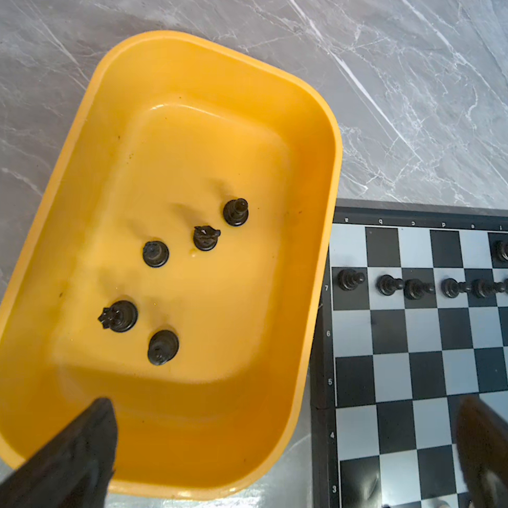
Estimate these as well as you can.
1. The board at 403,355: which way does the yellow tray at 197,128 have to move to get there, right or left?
Right.
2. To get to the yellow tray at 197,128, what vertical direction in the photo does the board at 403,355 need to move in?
Up.
